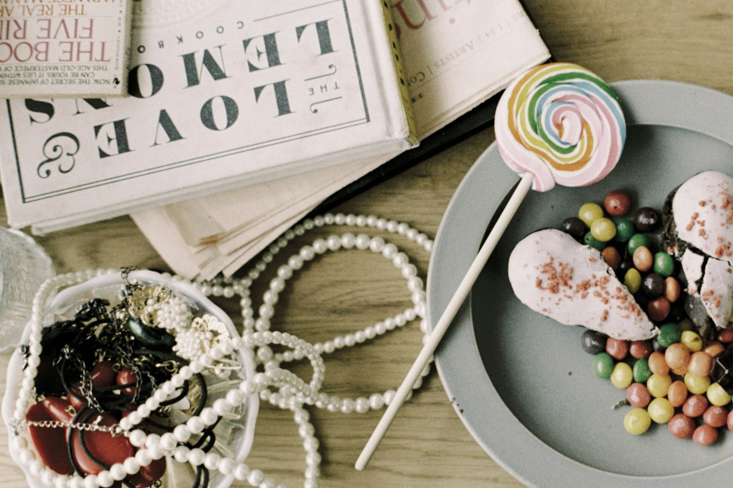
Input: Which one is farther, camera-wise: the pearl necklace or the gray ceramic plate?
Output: Out of the pearl necklace and the gray ceramic plate, the one further from the camera is the gray ceramic plate.
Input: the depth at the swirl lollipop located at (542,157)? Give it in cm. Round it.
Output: In camera coordinates, the swirl lollipop located at (542,157) has a depth of 38 centimeters.
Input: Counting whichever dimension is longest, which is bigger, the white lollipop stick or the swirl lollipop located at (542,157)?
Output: Comparing the real dimensions of the white lollipop stick and the swirl lollipop located at (542,157), the bigger is the swirl lollipop.
